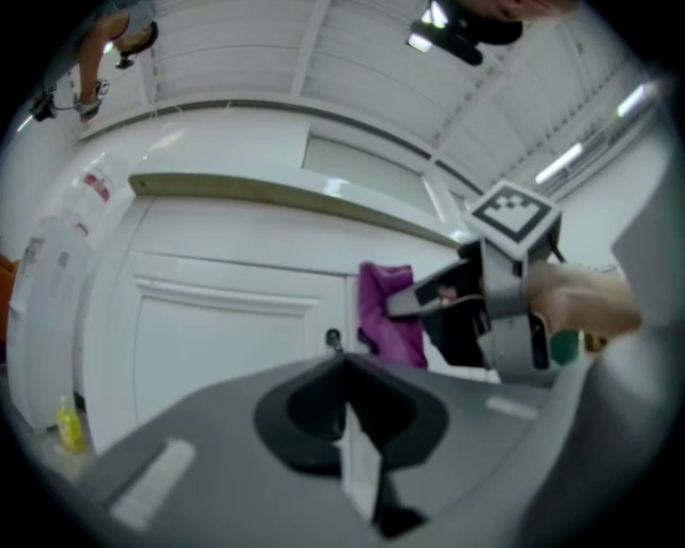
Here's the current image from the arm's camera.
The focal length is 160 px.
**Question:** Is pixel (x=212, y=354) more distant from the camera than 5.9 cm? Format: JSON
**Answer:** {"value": true}

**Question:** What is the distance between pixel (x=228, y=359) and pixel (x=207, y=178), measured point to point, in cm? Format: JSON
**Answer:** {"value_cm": 21.3}

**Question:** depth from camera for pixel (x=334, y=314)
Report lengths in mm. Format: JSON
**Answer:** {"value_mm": 182}

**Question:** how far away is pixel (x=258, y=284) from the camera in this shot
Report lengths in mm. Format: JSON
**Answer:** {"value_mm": 162}

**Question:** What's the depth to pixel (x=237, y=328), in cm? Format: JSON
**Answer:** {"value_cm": 14.1}

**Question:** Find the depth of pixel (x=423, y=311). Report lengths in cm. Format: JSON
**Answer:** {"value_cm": 14.0}

